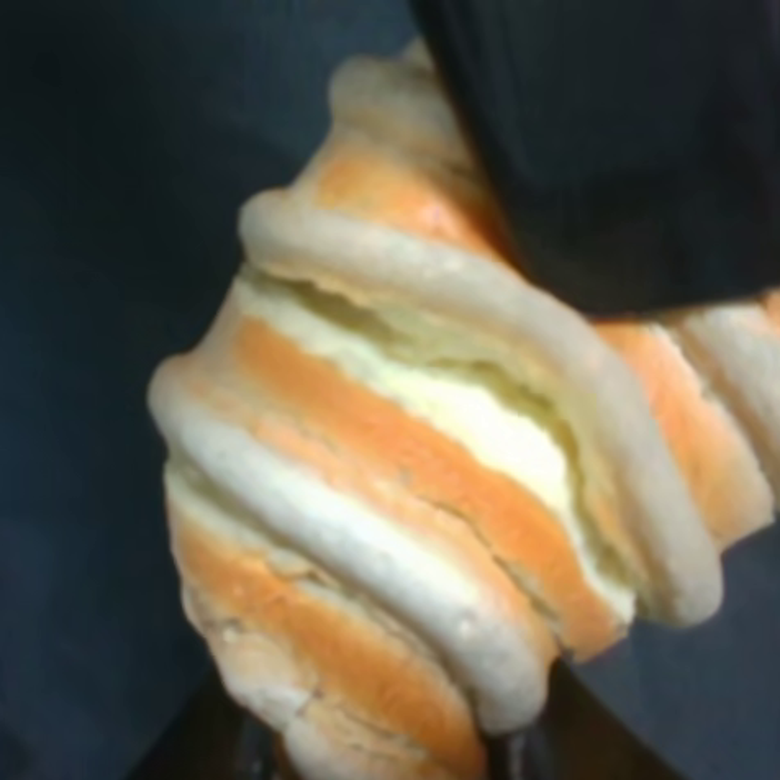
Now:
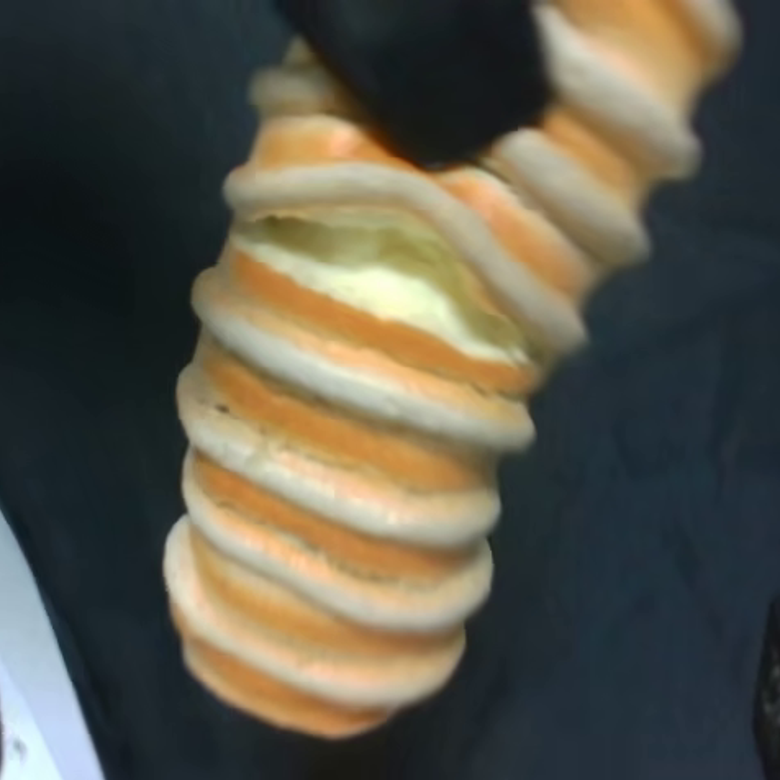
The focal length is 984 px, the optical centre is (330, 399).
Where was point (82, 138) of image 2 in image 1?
out of view
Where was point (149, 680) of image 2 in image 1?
[26, 603]
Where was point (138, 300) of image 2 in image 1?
[121, 180]
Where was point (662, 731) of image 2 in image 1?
out of view
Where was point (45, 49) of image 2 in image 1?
out of view
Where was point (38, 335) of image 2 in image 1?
out of view
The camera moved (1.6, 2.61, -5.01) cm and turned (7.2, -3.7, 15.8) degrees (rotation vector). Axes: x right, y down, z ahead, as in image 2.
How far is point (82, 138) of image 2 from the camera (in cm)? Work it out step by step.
Same point in image 1: out of view, so can't triangulate
Depth ≈ 38.5 cm
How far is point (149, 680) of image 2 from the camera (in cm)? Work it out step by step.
Same point in image 1: (26, 603)
Lens distortion: small
Without the rotation = (26, 603) rotated by (-7.2, 3.7, -15.8) degrees = (168, 800)
Shift in y = 800 − 680 = 120 px
Pixels from centre = 800 − 399 = 401 px
Depth = (focal length × move down − pixels from centre × move ahead) / shift = (984 × 2.61 − 401 × (-5.01)) / 120 = (2568.24 − (-2009.01)) / 120 = 4577.25 / 120 = 38.1 cm
